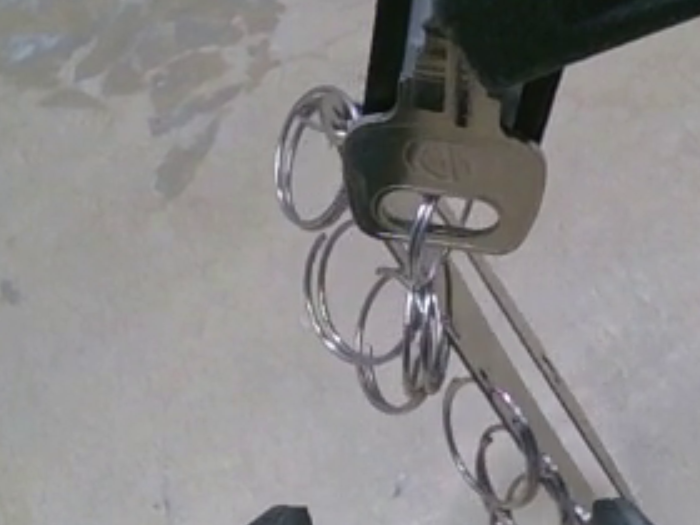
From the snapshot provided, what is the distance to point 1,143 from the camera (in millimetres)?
372

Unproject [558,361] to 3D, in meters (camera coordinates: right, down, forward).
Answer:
(0.056, 0.026, 0.280)

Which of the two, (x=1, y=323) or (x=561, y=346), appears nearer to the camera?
(x=561, y=346)

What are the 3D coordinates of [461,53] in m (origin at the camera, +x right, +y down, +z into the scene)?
(0.012, -0.021, 0.112)

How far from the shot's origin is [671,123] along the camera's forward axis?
0.320 meters

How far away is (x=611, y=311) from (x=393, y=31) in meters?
0.181

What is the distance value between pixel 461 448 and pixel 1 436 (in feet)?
0.412

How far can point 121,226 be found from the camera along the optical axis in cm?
34.0

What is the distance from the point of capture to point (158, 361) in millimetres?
307

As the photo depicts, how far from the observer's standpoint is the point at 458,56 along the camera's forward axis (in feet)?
0.387

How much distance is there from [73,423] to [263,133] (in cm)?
10.9

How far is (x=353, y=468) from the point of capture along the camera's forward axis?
0.899ft

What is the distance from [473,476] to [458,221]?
133 millimetres

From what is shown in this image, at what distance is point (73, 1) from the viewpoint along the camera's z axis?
16.15 inches

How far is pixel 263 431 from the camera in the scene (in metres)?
0.286

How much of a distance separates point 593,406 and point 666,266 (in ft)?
0.159

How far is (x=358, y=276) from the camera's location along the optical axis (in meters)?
0.311

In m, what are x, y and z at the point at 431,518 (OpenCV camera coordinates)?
(0.020, 0.063, 0.261)
